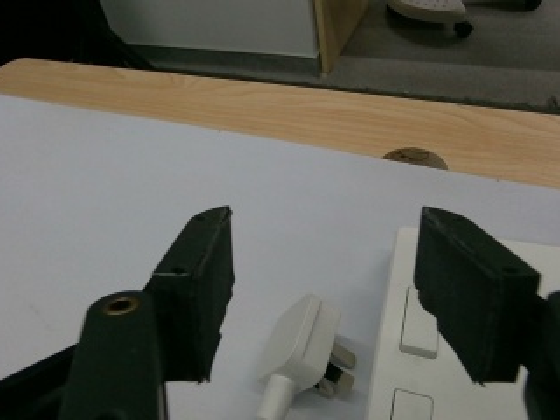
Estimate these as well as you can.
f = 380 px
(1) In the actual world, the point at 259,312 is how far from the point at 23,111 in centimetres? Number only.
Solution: 34.1
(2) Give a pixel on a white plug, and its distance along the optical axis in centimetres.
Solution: 301,338, 14.6 cm
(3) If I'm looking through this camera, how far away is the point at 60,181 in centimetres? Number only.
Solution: 30.0
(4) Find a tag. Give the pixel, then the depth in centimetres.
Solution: Not in the image.
